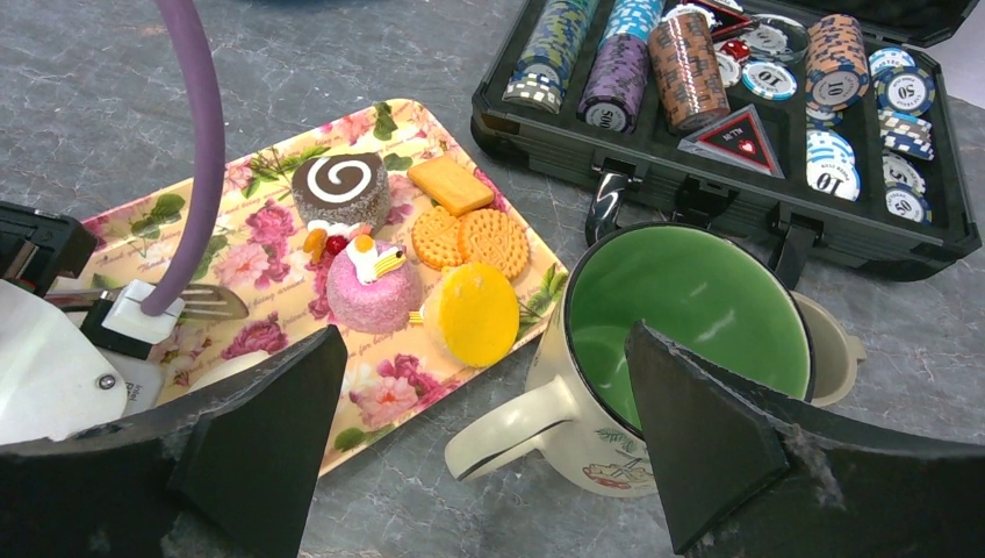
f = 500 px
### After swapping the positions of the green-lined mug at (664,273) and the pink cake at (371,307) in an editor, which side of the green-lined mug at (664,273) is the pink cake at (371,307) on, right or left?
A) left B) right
B

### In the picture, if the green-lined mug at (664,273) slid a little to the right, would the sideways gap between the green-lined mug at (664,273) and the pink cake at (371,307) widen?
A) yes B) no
A

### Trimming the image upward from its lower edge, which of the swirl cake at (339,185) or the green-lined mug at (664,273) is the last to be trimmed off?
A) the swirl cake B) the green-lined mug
A

